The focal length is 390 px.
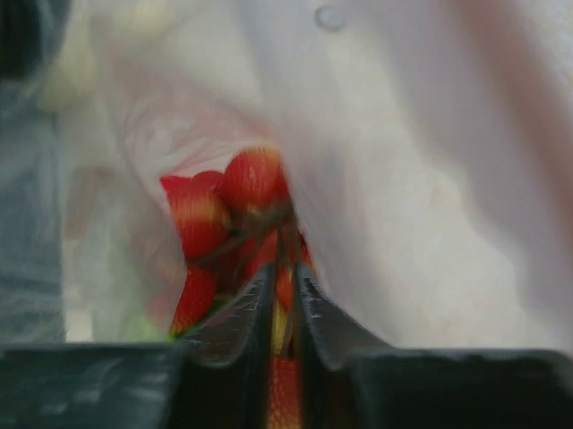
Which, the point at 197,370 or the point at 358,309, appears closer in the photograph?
the point at 197,370

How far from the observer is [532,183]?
0.385 metres

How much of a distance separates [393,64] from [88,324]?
392 millimetres

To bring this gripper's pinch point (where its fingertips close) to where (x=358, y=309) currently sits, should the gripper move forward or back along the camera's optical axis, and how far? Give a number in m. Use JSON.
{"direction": "forward", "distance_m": 0.164}

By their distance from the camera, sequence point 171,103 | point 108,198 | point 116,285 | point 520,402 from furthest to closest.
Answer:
point 171,103, point 108,198, point 116,285, point 520,402

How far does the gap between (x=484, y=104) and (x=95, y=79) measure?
408 millimetres

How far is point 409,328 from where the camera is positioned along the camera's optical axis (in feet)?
1.019

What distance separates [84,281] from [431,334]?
27.8cm

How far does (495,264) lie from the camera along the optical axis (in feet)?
1.123

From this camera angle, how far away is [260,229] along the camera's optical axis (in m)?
0.186

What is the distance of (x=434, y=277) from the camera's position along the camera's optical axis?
1.086 feet

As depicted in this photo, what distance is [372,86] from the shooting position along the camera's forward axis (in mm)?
413

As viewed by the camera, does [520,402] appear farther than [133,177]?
No

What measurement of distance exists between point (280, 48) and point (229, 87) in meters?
0.078

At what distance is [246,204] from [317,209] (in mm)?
163

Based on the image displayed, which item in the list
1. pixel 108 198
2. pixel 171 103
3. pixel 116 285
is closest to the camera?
pixel 116 285

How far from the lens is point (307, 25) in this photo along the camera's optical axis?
1.444 ft

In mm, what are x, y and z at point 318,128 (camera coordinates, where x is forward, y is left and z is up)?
(382, -32, 85)

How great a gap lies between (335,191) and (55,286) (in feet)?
0.789

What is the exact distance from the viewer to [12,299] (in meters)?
0.286

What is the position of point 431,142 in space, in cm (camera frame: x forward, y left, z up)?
(39.1, -14.9, 7.3)

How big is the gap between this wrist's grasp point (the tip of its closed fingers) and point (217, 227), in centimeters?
5.9

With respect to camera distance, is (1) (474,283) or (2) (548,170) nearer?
(1) (474,283)

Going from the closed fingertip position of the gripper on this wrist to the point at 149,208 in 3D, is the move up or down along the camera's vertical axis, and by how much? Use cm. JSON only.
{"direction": "up", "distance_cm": 2.6}

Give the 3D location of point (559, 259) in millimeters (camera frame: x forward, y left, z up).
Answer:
(352, -255, -42)

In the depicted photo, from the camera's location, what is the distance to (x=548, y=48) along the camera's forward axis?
0.474 meters

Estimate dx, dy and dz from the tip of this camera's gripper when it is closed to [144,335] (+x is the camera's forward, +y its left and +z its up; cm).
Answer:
(13.7, 10.4, -6.8)
